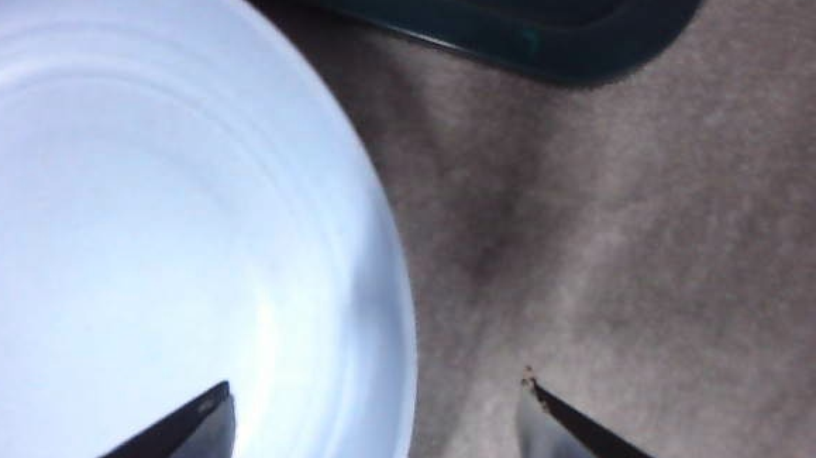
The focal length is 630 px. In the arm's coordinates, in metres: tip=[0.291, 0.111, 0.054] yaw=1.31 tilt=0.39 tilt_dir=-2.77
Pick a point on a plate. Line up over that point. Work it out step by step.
Plate: at (157, 221)
Going straight down, the gripper lands at: (407, 393)
Error right in the picture: about -0.074 m
Error up in the picture: about 0.040 m
Picture right, in the arm's axes = (cos(yaw), sin(yaw)) = (cos(1.31), sin(1.31)) = (0.258, 0.966)
Picture up, in the arm's axes = (-sin(yaw), cos(yaw)) = (-0.966, 0.258)
Move = error right * picture right + error up * picture up = -0.074 * (0.258, 0.966) + 0.040 * (-0.966, 0.258) = (-0.058, -0.061) m
New position = tip + move = (0.291, 0.111) + (-0.058, -0.061) = (0.233, 0.050) m
Distance to move = sqrt((-0.058)^2 + (-0.061)^2) = 0.084 m
Lined up already (within 0.02 m)? 0.084 >= 0.02, so no
